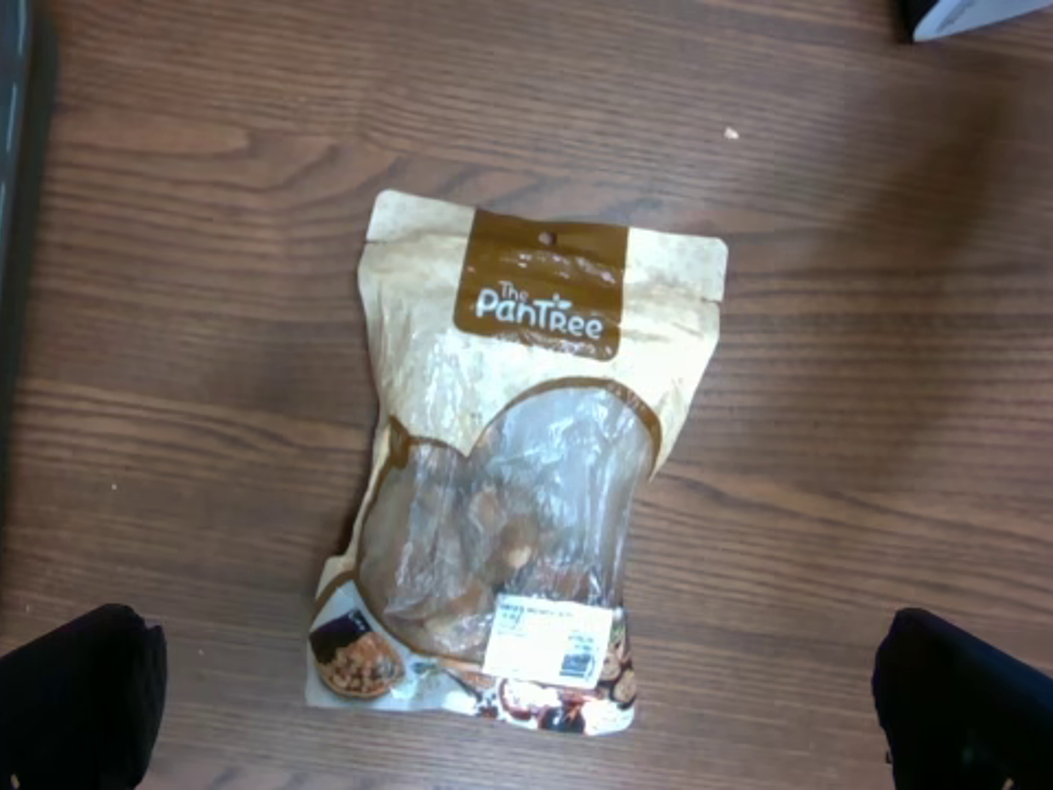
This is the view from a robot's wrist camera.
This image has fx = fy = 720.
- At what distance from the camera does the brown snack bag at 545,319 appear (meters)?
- approximately 0.297 meters
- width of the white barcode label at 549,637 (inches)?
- approximately 1.8 inches
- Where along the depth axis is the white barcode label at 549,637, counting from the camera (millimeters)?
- approximately 295 millimeters
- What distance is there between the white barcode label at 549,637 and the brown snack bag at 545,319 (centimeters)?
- approximately 13.2 centimeters
